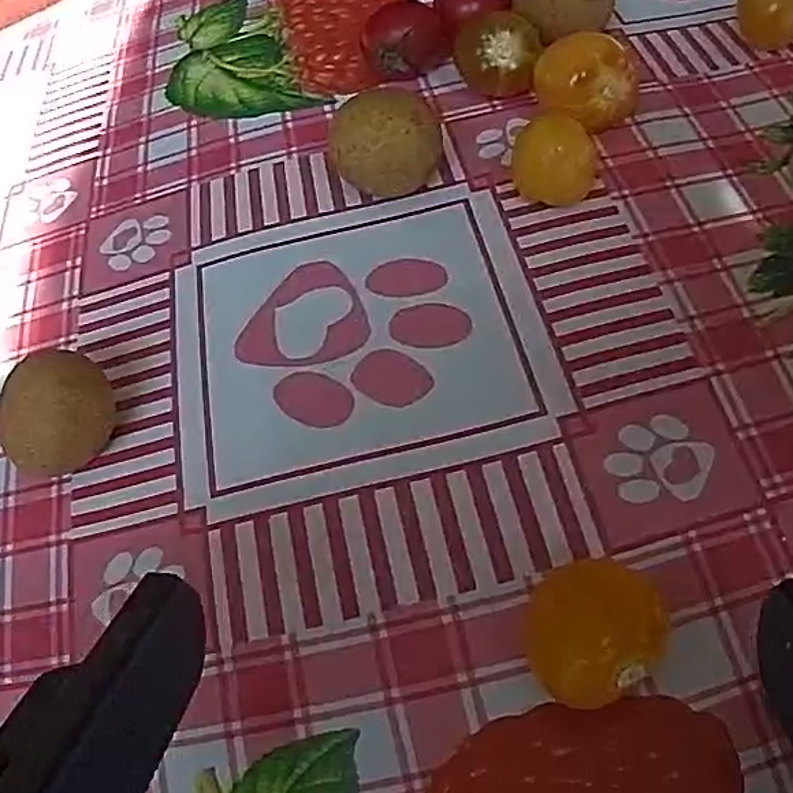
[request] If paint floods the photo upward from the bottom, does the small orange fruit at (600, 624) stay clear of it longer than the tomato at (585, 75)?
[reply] no
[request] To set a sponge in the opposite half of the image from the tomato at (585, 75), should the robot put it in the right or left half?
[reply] left
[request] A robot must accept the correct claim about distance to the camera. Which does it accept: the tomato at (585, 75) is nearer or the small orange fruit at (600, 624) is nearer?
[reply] the small orange fruit is nearer
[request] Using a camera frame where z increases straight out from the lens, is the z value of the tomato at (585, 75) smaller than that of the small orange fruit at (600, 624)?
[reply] no
